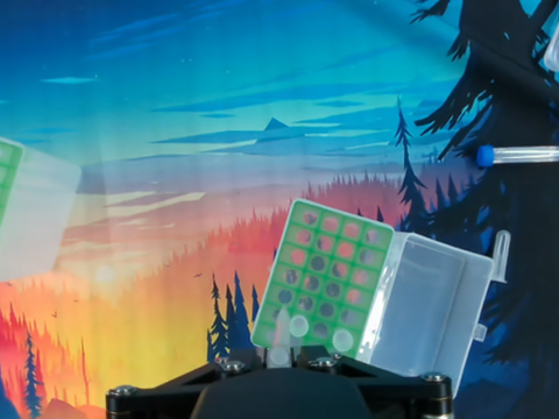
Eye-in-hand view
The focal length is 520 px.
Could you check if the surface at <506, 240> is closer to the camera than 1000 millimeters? Yes.
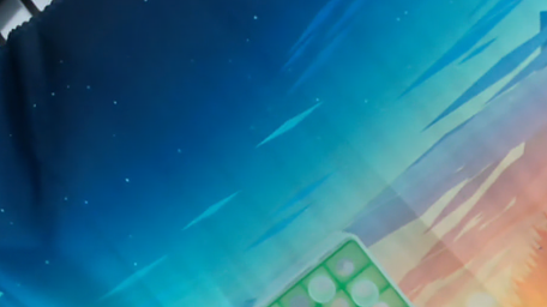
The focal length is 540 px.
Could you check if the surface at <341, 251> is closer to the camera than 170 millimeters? No.
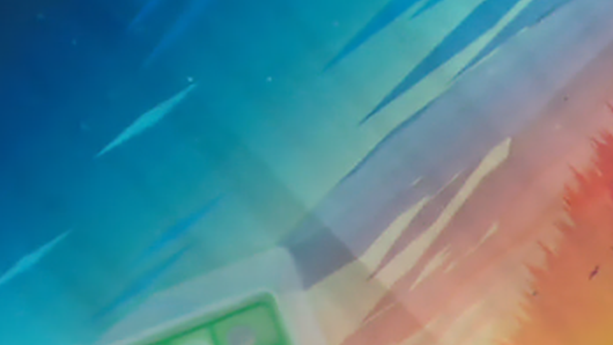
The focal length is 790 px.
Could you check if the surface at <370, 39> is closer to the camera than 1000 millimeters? Yes.
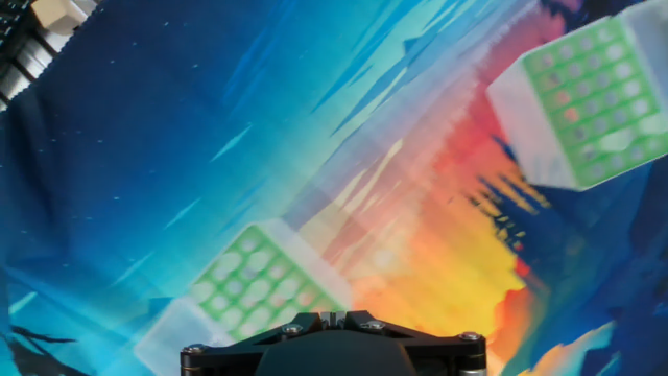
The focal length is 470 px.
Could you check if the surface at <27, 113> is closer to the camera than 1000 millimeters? Yes.
